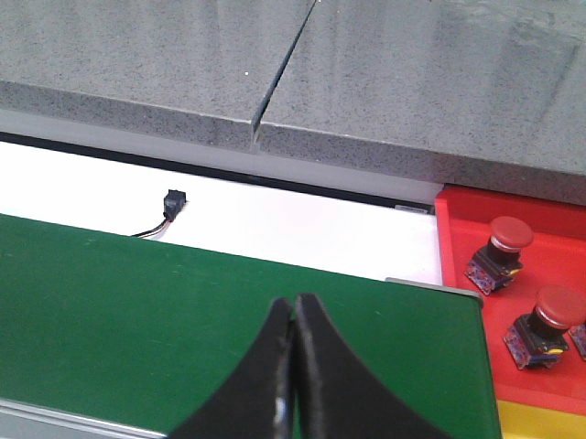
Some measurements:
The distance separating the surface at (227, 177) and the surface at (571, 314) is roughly 38.3 centimeters.
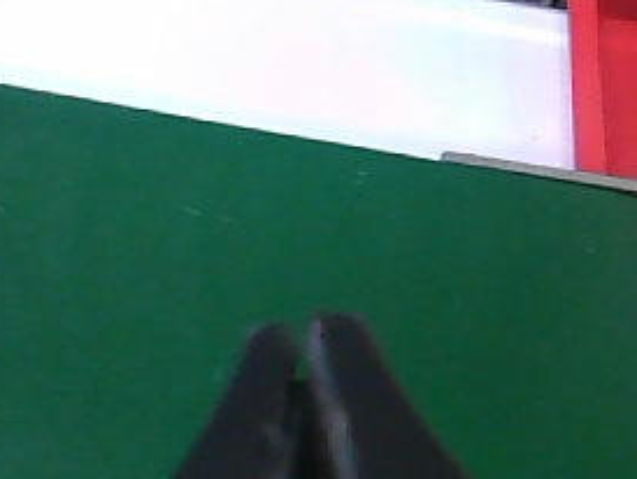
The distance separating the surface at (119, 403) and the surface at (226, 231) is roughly 6.8 centimeters.
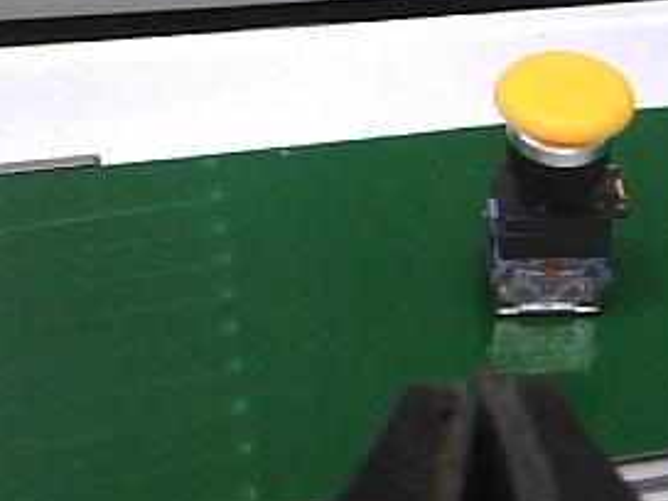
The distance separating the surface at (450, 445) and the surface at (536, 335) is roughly 25.7 centimeters.
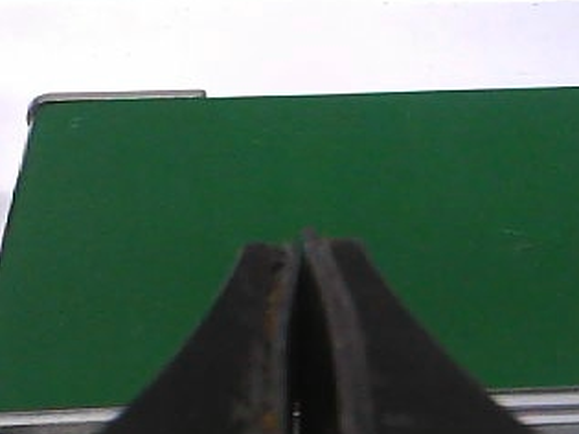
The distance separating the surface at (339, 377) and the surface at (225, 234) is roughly 27.3 centimeters.
